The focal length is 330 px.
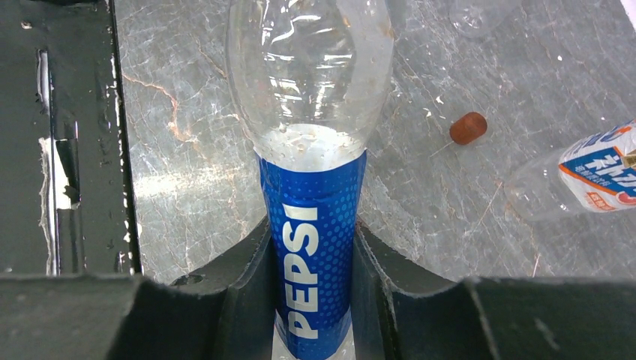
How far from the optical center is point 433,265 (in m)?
0.338

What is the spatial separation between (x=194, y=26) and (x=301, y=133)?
1.132 feet

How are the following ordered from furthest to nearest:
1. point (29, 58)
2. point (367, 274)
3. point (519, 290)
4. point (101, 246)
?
point (29, 58)
point (101, 246)
point (367, 274)
point (519, 290)

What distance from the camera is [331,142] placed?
9.2 centimetres

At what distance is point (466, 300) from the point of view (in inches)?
1.31

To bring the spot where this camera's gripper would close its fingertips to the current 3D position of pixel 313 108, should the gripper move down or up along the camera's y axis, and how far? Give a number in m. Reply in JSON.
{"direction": "up", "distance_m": 0.037}

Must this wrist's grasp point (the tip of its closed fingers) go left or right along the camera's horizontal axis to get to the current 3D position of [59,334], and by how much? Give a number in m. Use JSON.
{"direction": "left", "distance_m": 0.023}

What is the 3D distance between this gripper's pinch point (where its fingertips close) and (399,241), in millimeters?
214

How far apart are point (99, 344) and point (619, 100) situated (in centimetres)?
60.5

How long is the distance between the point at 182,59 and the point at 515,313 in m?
0.388

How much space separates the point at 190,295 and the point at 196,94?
33.8 centimetres

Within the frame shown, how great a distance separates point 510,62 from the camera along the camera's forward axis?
42.3 centimetres

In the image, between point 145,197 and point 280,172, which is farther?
point 145,197

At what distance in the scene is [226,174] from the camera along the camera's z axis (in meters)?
0.328

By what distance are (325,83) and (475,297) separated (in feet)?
0.230

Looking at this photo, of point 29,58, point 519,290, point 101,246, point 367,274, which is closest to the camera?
point 519,290

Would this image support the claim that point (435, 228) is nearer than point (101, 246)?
No

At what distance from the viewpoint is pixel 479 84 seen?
40.6cm

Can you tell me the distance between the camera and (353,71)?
0.093 m

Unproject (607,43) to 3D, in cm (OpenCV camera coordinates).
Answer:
(41.4, -19.6, 45.9)

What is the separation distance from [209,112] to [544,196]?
35.4 cm

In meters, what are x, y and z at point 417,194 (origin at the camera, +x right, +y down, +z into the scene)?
(0.111, 0.015, 0.355)

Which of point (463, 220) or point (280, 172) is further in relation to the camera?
point (463, 220)

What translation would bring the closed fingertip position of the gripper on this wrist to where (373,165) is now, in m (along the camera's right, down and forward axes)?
(0.064, -0.034, 0.206)

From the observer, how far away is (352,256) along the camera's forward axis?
92 millimetres

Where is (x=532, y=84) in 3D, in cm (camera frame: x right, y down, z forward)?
(28.2, -12.6, 41.9)

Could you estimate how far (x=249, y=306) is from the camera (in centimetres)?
6.2
